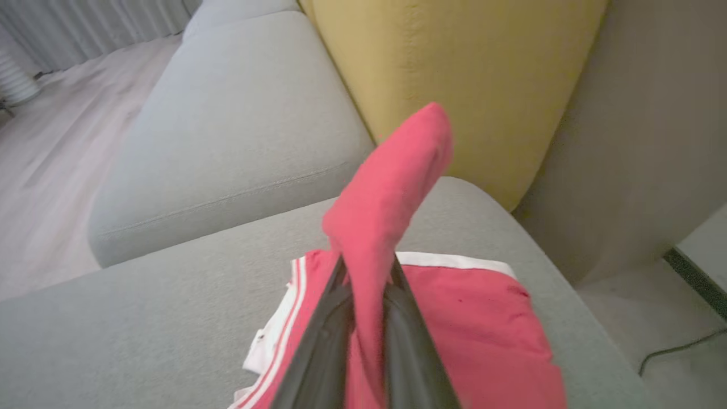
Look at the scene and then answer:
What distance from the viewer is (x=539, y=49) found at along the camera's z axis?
1.181 feet

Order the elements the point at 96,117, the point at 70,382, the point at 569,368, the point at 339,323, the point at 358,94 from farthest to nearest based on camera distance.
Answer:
the point at 96,117 > the point at 358,94 > the point at 70,382 > the point at 569,368 > the point at 339,323

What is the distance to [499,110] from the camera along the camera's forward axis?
421 millimetres

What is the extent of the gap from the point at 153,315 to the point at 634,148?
0.642m

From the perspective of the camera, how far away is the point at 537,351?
0.667ft

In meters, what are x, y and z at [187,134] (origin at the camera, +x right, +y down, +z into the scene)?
(-0.359, -0.187, 0.561)

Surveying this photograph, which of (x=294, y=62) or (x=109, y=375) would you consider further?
(x=294, y=62)

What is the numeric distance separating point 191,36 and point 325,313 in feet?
4.958

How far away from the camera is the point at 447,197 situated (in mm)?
372

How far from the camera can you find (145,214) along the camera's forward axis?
46.7 centimetres

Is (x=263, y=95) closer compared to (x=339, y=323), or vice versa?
(x=339, y=323)

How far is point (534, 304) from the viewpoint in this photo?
248mm

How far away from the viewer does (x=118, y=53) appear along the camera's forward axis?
2.533m

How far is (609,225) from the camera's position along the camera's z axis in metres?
0.471

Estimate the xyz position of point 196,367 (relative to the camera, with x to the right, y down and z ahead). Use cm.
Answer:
(-15.2, 12.7, 24.9)

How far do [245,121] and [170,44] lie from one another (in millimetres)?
2784

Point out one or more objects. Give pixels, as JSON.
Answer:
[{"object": "dark cable", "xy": [677, 348]}]

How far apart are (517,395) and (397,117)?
0.385 metres
